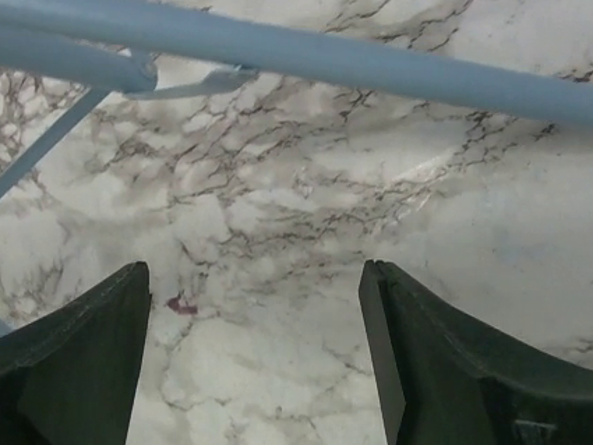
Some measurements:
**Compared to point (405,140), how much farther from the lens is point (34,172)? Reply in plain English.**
With point (405,140) set to zero depth, point (34,172) sits at 179 millimeters.

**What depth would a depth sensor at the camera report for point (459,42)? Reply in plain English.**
Seen from the camera, point (459,42) lies at a depth of 229 millimeters.

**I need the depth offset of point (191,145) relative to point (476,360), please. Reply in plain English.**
Point (191,145) is farther from the camera than point (476,360) by 240 millimeters.

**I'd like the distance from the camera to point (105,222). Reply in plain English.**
The estimated depth of point (105,222) from the camera is 370 millimeters.

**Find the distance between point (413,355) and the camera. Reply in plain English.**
The z-distance from the camera to point (413,355) is 102 millimeters.

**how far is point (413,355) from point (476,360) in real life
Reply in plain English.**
The real-world distance between point (476,360) and point (413,355) is approximately 21 millimeters.

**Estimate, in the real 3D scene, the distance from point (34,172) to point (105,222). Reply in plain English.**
distance from point (34,172) to point (105,222) is roughly 101 millimeters

